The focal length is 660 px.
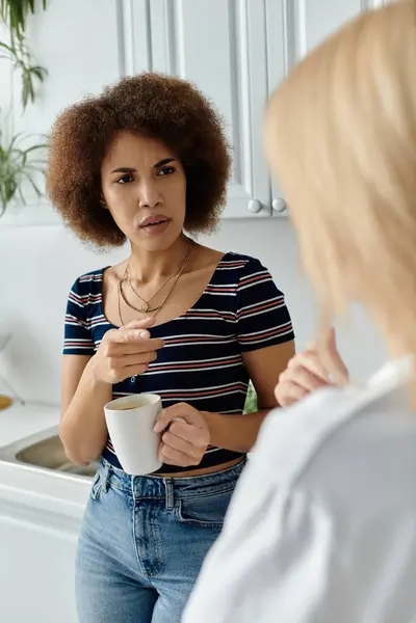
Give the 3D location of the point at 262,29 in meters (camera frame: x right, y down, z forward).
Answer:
(0.11, -0.55, 1.30)

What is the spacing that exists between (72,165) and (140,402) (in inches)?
15.2

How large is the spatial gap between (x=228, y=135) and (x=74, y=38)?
0.48 metres

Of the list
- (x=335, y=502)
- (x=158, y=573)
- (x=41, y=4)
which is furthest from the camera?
(x=41, y=4)

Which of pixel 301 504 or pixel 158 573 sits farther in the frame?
pixel 158 573

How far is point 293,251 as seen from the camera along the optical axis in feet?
5.34

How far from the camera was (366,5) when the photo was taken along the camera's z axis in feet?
3.94

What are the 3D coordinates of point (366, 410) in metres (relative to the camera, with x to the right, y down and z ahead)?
(0.09, 0.05, 0.36)

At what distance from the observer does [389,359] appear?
1.34ft

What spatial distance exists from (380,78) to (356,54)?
0.03m

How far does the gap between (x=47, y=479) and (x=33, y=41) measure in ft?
3.49

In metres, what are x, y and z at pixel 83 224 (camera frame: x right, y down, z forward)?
(-0.20, -0.14, 1.08)

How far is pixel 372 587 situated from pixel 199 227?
80 cm

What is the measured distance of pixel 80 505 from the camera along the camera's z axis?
1.18m

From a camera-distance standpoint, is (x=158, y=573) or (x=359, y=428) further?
(x=158, y=573)

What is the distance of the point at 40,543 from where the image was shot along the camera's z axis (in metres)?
1.29

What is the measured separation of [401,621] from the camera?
0.36 m

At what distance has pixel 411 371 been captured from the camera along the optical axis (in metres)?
0.38

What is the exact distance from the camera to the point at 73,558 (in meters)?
1.25

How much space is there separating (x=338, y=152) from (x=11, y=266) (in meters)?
1.83

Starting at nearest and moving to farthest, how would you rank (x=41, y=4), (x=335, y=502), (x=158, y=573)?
(x=335, y=502) < (x=158, y=573) < (x=41, y=4)

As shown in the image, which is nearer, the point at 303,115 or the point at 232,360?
the point at 303,115

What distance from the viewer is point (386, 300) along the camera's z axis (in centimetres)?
38
